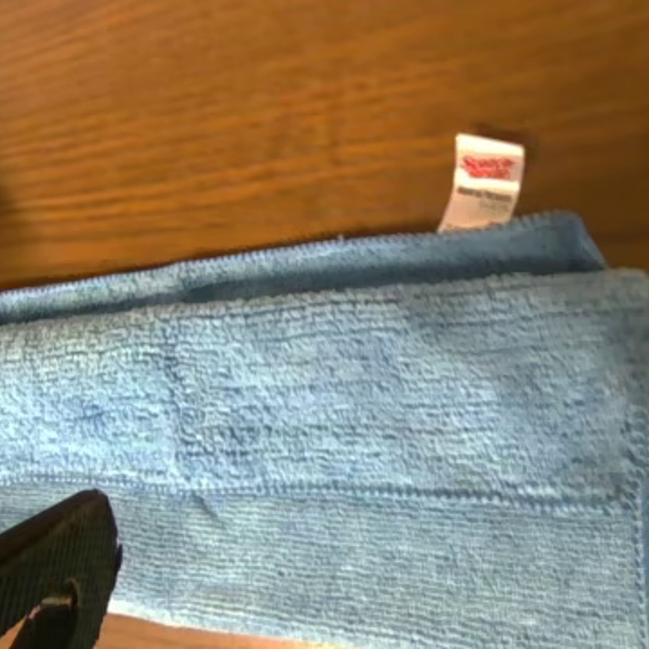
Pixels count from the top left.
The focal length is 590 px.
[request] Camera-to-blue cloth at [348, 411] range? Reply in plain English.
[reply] The camera is 17.1 centimeters from the blue cloth.
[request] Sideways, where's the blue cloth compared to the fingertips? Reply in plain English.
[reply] 1.2 centimeters left or so.
